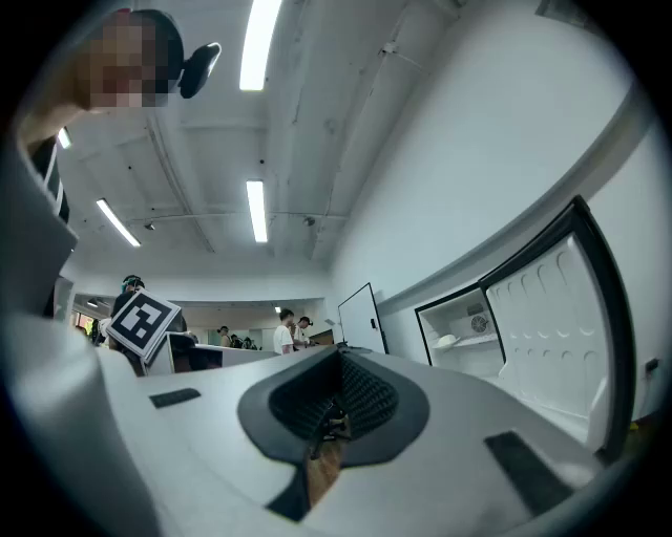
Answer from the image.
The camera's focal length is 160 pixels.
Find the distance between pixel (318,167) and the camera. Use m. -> 2.08 m or so.
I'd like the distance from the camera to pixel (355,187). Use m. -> Roughly 2.23 m.
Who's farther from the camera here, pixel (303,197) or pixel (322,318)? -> Farther: pixel (322,318)
